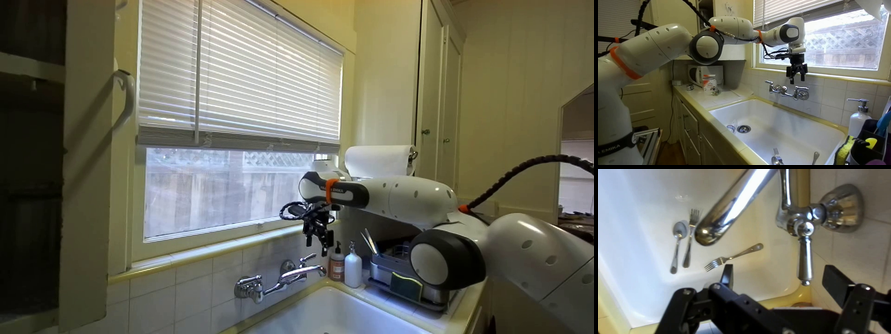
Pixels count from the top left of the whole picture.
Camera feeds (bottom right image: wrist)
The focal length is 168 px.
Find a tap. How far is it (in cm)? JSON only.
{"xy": [793, 216], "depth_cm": 20.5}
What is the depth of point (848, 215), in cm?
22.7
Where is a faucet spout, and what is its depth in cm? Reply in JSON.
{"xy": [733, 208], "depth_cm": 16.7}
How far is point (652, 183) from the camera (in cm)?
47.9
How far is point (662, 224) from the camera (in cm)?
52.2
